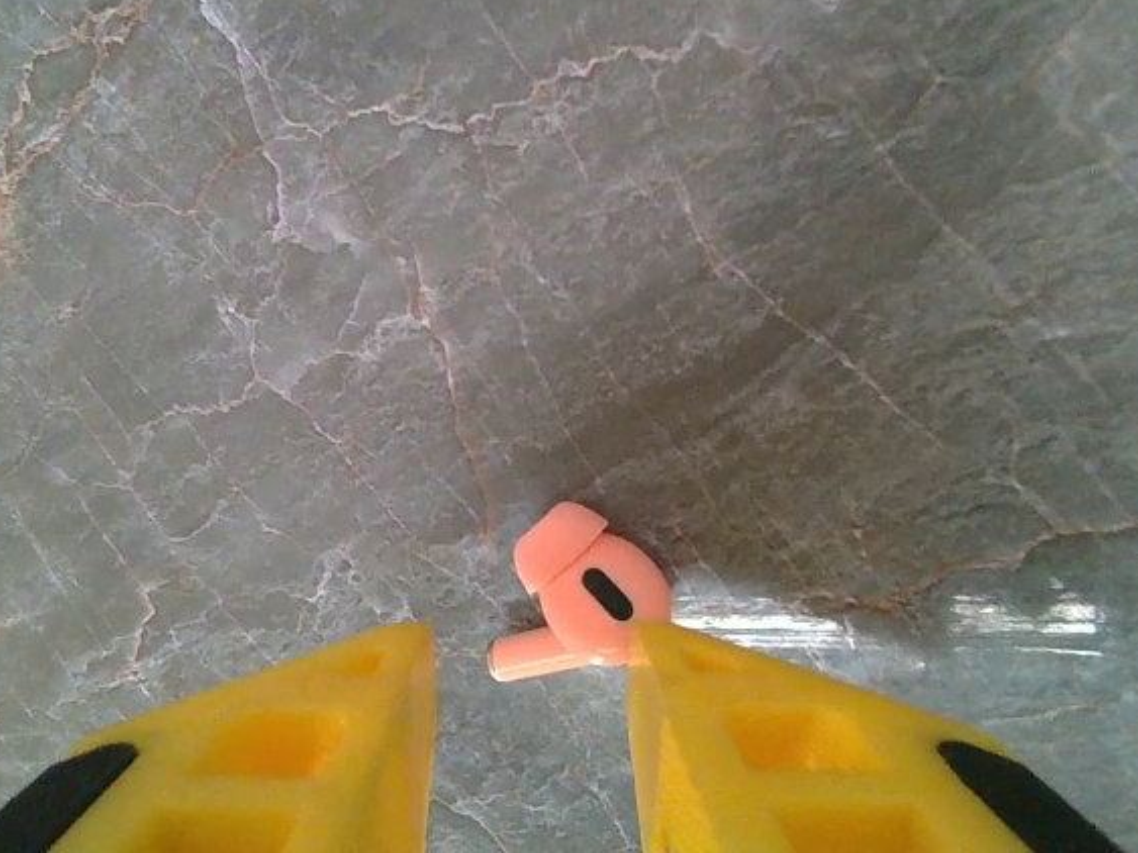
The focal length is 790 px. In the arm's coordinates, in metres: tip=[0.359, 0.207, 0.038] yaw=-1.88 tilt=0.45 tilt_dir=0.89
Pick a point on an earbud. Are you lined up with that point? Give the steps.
Earbud: at (595, 585)
Spot straight below the gripper: (568, 607)
Gap right in the picture ~ 0.003 m
Gap up in the picture ~ 0.003 m
Picture right, in the arm's axes = (cos(yaw), sin(yaw)) = (cos(-1.88), sin(-1.88)) = (-0.304, -0.953)
Picture up, in the arm's axes = (-sin(yaw), cos(yaw)) = (0.953, -0.304)
Move = gap right * picture right + gap up * picture up = 0.003 * (-0.304, -0.953) + 0.003 * (0.953, -0.304) = (0.002, -0.004) m
New position = tip + move = (0.359, 0.207) + (0.002, -0.004) = (0.361, 0.203) m
Length of the move = sqrt(0.002**2 + (-0.004)**2) = 0.004 m
Lined up (within 0.02 m)? 0.004 < 0.02, so yes
